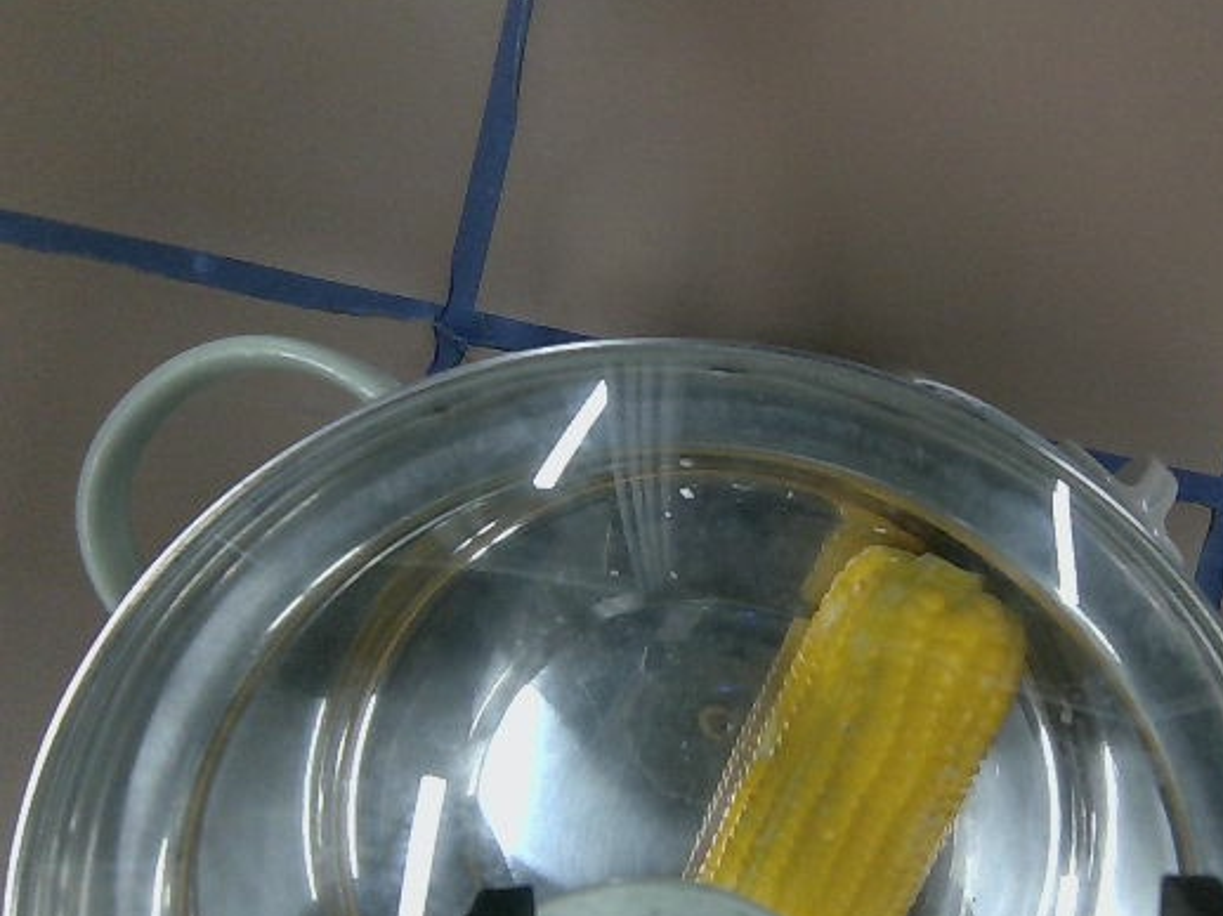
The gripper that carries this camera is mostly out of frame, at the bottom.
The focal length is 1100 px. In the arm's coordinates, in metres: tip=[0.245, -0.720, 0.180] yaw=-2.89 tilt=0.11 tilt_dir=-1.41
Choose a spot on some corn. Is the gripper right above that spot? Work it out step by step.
Corn: at (858, 756)
Where the gripper would land: (812, 767)
Gap right in the image ≈ 0.010 m
Gap up in the image ≈ 0.003 m
Image right, in the arm's axes = (cos(yaw), sin(yaw)) = (cos(-2.89), sin(-2.89)) = (-0.969, -0.249)
Image up, in the arm's axes = (-sin(yaw), cos(yaw)) = (0.249, -0.969)
Move = gap right × image right + gap up × image up = 0.010 × (-0.969, -0.249) + 0.003 × (0.249, -0.969) = (-0.009, -0.005) m
Target = tip + move = (0.245, -0.720) + (-0.009, -0.005) = (0.236, -0.725) m
Distance to move = √((-0.009)² + (-0.005)²) = 0.010 m
Lined up (within 0.02 m)? 0.010 < 0.02, so yes
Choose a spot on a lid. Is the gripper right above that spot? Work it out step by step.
Lid: at (454, 657)
Where the gripper would land: (812, 767)
Gap right in the image ≈ -0.093 m
Gap up in the image ≈ 0.024 m
Image right, in the arm's axes = (cos(yaw), sin(yaw)) = (cos(-2.89), sin(-2.89)) = (-0.969, -0.249)
Image up, in the arm's axes = (-sin(yaw), cos(yaw)) = (0.249, -0.969)
Move = gap right × image right + gap up × image up = -0.093 × (-0.969, -0.249) + 0.024 × (0.249, -0.969) = (0.096, 0.000) m
Target = tip + move = (0.245, -0.720) + (0.096, 0.000) = (0.341, -0.720) m
Distance to move = √(0.096² + 0.000²) = 0.096 m
Lined up (within 0.02 m)? 0.096 ≥ 0.02, so no
